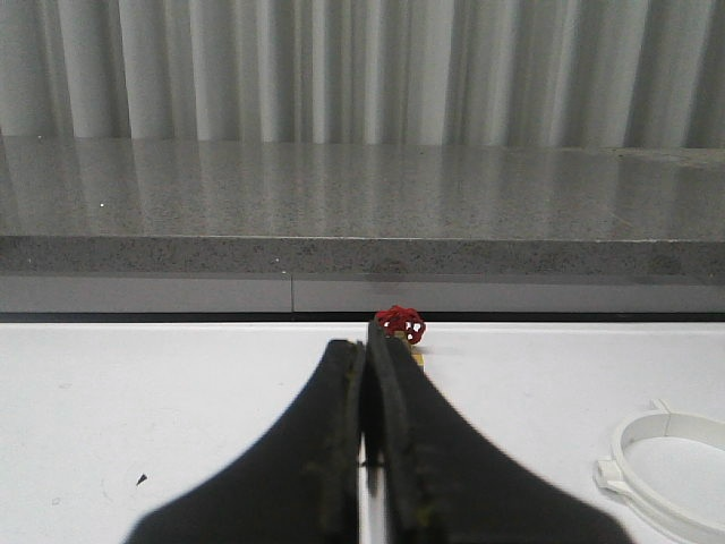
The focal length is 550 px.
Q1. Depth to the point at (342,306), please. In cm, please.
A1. 60.1

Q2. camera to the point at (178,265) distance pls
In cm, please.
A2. 56.7

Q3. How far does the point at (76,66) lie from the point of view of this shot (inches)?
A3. 41.0

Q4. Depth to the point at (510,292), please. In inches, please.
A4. 23.5

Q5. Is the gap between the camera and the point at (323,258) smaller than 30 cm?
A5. Nope

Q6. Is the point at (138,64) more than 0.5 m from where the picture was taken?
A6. Yep

